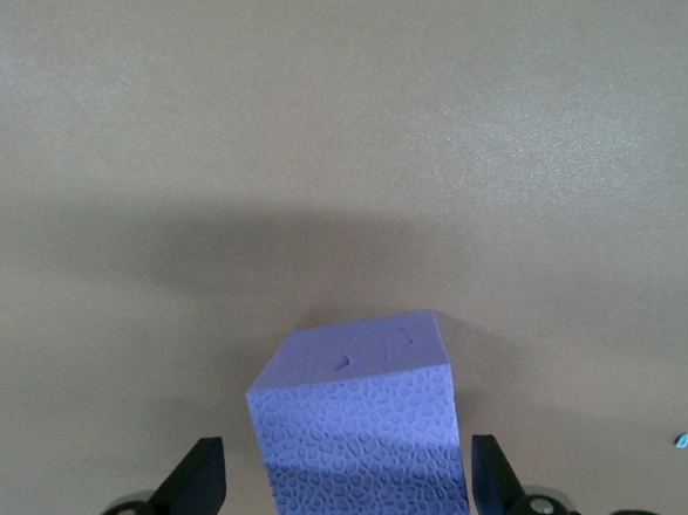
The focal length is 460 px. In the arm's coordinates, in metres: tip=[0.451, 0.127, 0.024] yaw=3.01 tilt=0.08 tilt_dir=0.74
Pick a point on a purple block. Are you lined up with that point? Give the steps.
Purple block: pixel (359, 445)
Where the gripper would land: (348, 447)
Gap right in the image ≈ 0.008 m
Gap up in the image ≈ 0.019 m
Image right, in the arm's axes = (cos(yaw), sin(yaw)) = (cos(3.01), sin(3.01)) = (-0.991, 0.131)
Image up, in the arm's axes = (-sin(yaw), cos(yaw)) = (-0.131, -0.991)
Move = gap right × image right + gap up × image up = 0.008 × (-0.991, 0.131) + 0.019 × (-0.131, -0.991) = (-0.010, -0.018) m
Goal = tip + move = (0.451, 0.127) + (-0.010, -0.018) = (0.441, 0.109) m
Length of the move = √((-0.010)² + (-0.018)²) = 0.021 m
Lined up (within 0.02 m)? 0.021 ≥ 0.02, so no
